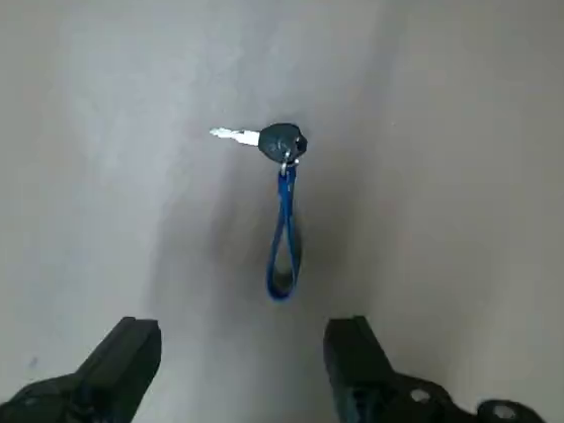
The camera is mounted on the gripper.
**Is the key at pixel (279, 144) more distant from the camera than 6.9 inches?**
yes

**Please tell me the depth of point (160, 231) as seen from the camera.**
11.1 inches

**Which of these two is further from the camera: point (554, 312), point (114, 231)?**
point (554, 312)

